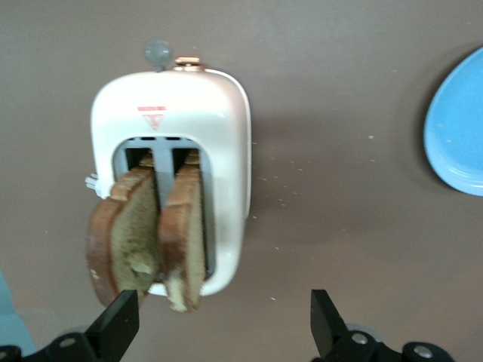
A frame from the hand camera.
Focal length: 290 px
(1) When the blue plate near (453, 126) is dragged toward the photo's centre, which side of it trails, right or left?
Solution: right
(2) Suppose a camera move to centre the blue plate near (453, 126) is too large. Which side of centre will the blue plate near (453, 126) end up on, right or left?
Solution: left
